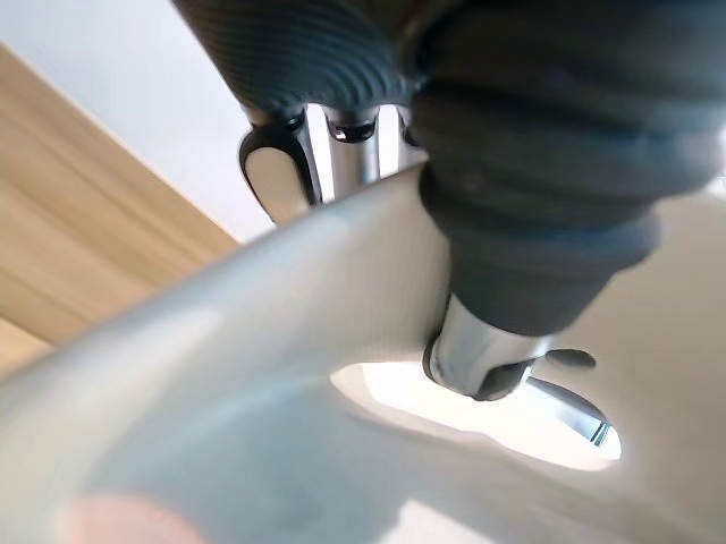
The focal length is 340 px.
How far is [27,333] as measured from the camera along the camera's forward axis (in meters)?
0.086

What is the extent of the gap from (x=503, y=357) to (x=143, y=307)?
0.242 feet

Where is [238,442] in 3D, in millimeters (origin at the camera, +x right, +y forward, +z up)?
(-35, 88, -41)

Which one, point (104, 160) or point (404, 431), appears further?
point (404, 431)

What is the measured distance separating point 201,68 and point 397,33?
0.123m

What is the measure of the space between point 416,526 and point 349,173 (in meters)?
0.119

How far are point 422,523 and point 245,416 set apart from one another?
7.8 cm

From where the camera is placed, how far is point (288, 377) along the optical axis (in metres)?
0.092

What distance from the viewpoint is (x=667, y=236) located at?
0.067 m

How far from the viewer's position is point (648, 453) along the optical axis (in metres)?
0.121

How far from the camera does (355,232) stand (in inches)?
2.77

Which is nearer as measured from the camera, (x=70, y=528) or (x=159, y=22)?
(x=70, y=528)

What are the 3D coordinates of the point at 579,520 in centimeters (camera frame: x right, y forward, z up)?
(7.9, 13.4, -9.3)

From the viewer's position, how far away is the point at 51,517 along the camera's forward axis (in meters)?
0.065

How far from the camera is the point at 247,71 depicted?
67mm

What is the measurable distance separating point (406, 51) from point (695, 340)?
9.6cm

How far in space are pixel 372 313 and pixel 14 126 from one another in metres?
0.097

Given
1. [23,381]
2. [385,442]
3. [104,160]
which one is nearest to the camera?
[23,381]

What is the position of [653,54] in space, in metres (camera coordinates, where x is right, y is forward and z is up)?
(0.033, 0.041, 0.027)

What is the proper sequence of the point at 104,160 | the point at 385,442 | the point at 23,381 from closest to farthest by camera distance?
the point at 23,381 → the point at 104,160 → the point at 385,442

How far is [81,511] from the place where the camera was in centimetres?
6.9

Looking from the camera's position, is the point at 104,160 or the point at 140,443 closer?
the point at 140,443

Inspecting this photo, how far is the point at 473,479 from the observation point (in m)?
0.097
